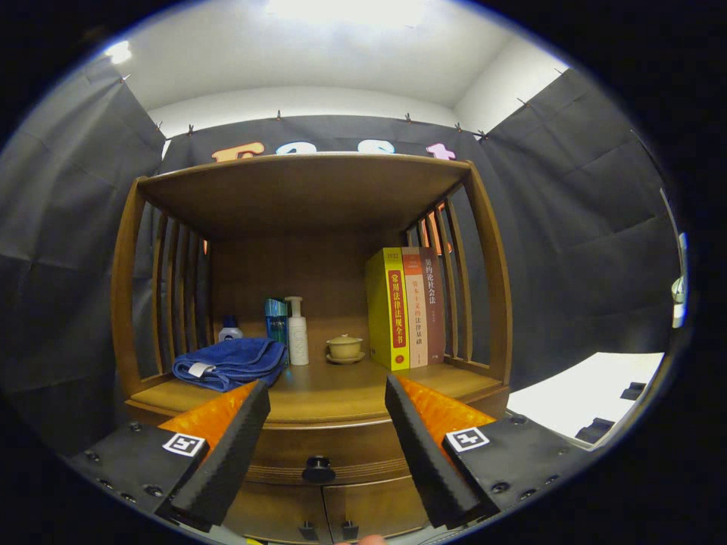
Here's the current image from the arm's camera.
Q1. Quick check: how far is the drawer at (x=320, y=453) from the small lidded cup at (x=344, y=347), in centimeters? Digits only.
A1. 33.6

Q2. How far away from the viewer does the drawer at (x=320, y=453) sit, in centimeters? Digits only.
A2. 23.5

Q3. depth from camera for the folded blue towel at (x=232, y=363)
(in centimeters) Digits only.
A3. 36.1

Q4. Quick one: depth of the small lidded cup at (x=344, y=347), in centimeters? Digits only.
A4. 56.4

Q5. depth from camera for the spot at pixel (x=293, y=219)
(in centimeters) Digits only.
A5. 57.8

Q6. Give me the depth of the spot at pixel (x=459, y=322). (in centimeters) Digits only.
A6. 50.0

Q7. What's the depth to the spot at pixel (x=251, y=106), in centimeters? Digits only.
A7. 133.4

